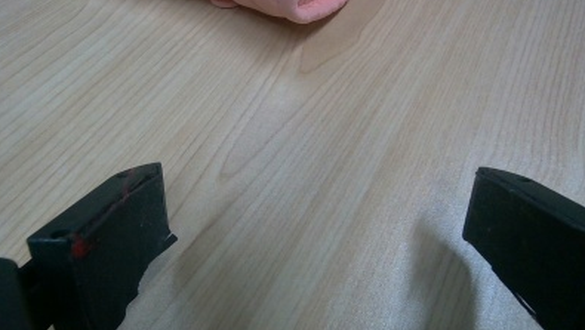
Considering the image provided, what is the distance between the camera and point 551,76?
137 millimetres

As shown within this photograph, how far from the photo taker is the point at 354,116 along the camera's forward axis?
12.9cm

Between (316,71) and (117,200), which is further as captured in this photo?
(316,71)

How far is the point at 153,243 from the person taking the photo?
0.08 m

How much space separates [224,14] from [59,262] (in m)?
0.14

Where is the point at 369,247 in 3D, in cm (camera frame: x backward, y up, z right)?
(-10.2, -2.6, 2.4)

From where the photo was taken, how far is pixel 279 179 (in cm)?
11.6

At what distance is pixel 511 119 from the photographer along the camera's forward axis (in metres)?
0.13

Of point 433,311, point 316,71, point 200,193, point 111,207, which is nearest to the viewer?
point 111,207

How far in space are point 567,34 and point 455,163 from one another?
3.74 inches

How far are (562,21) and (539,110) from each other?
6.0 cm

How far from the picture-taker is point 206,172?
0.387 ft

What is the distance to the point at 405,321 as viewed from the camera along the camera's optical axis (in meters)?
0.09

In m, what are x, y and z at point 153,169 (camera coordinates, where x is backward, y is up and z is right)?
(-0.086, -0.001, -0.038)

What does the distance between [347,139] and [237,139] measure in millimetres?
42

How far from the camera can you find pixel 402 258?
0.10 m

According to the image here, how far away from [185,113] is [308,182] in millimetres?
60

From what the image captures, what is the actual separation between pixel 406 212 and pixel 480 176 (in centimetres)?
3.1

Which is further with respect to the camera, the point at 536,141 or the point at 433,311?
the point at 536,141

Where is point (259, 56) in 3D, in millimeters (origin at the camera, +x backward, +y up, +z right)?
(-148, 50, -15)

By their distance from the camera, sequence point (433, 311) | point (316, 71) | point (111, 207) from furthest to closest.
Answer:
point (316, 71), point (433, 311), point (111, 207)

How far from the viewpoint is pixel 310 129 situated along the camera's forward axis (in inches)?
4.97

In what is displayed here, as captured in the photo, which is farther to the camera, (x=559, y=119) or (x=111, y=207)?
(x=559, y=119)
